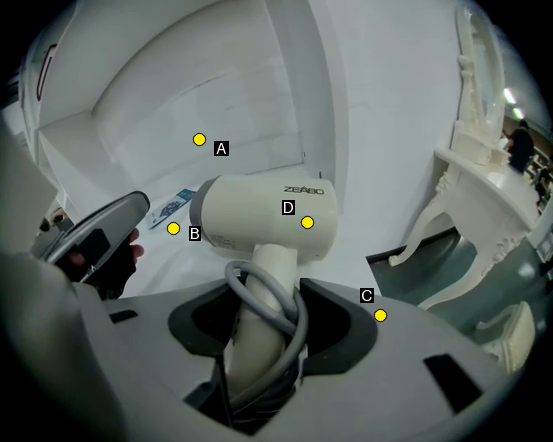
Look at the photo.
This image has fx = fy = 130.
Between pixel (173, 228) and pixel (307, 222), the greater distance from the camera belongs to pixel (173, 228).
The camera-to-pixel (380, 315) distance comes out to 0.044 m.
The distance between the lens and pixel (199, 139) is 0.303 m.
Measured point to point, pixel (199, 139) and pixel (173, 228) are 0.258 m apart.
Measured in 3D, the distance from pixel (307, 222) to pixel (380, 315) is 0.073 m.
